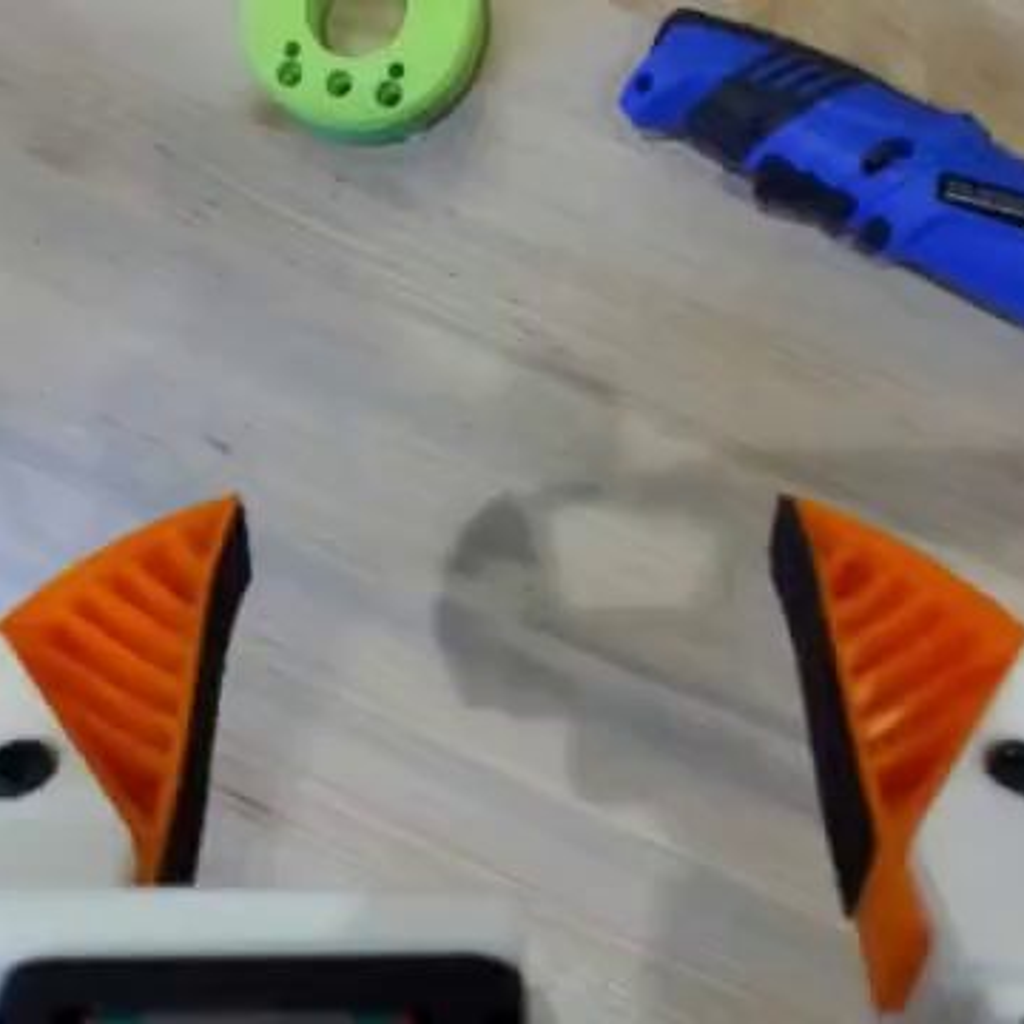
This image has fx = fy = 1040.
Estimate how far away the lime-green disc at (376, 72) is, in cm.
37.9
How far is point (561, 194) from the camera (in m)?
0.391
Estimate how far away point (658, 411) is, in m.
0.390
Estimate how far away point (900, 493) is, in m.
0.381
